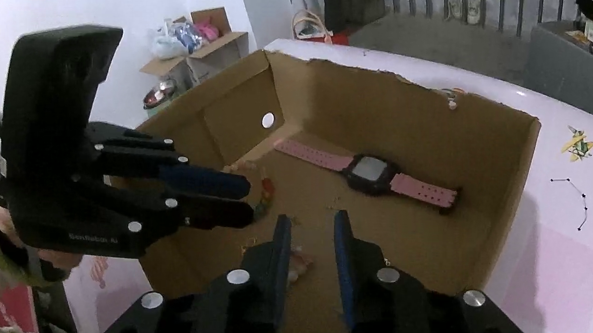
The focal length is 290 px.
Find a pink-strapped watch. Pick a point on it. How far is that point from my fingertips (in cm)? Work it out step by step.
Where the fingertips would meet: pixel (312, 232), depth ≈ 12.9 cm
Pink-strapped watch: pixel (368, 174), depth ≈ 27.2 cm
Forward = object depth - fingertip depth = 27.2 - 12.9 = 14.3 cm
Right of the fingertips ≈ 5.6 cm
Down from the fingertips ≈ -1.7 cm
Total distance = √(forward² + right² + down²) = √(14.3² + 5.6² + (-1.7)²) = 15.5 cm
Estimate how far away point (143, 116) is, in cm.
145.6
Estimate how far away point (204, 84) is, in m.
0.285
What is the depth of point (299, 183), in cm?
30.2
